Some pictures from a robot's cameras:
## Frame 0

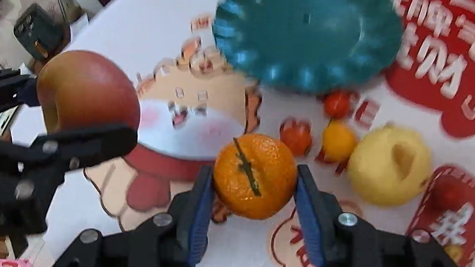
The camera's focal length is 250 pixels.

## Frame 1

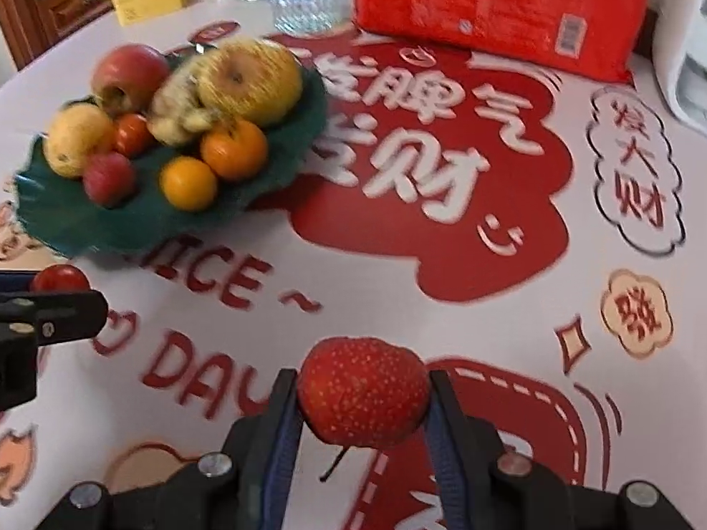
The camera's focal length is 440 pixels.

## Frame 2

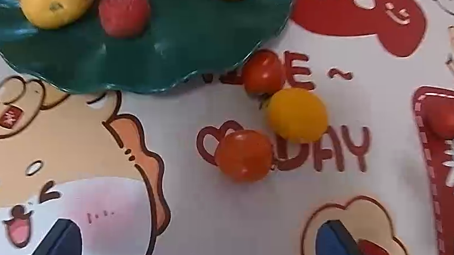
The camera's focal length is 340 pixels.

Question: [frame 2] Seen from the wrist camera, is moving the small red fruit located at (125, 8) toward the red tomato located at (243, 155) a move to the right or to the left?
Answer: right

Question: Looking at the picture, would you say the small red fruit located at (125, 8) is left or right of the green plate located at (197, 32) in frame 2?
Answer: left

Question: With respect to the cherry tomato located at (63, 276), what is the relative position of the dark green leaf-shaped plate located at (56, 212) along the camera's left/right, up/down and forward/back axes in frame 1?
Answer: 86 millimetres to the left, then 41 millimetres up, then 95 millimetres forward

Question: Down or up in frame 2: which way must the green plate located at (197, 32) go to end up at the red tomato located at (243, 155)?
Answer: down

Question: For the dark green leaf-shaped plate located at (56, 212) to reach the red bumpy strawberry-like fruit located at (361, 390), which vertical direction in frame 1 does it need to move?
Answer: down

